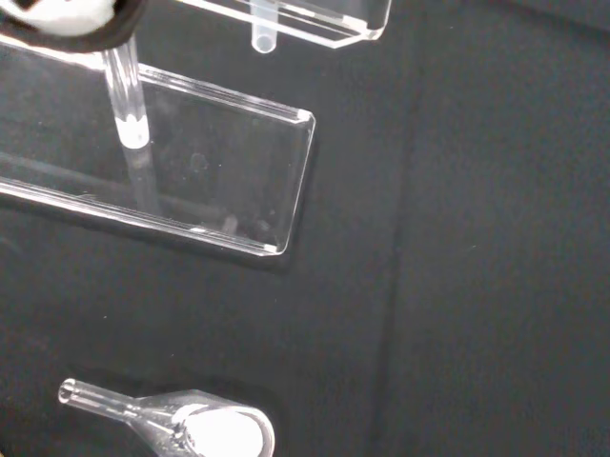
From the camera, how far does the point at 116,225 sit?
0.32 metres

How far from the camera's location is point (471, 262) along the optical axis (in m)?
0.35

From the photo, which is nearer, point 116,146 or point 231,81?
point 116,146

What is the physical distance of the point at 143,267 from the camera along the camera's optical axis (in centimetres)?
31.5

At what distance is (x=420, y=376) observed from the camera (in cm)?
32.4

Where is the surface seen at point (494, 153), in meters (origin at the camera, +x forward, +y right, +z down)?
(0.383, 0.122, -0.050)

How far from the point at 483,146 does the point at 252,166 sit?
6.06 inches

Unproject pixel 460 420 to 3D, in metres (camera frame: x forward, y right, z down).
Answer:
(0.320, 0.084, 0.104)

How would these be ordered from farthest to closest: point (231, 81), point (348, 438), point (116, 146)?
point (231, 81), point (116, 146), point (348, 438)

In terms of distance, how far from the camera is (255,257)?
0.33m

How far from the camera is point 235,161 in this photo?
0.35 metres

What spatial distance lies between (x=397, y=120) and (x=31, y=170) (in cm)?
22.0

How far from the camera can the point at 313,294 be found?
32.8cm

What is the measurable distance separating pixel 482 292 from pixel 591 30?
9.12 inches

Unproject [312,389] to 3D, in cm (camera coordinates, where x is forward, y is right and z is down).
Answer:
(31.0, 0.2, 8.6)

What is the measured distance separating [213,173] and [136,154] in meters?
0.04

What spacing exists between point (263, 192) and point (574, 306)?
0.658 feet

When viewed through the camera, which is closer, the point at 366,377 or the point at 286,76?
the point at 366,377

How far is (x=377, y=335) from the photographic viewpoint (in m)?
0.33

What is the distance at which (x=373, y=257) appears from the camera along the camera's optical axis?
0.34 metres

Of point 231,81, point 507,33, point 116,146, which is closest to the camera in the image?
point 116,146

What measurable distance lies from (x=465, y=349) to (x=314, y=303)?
0.09m
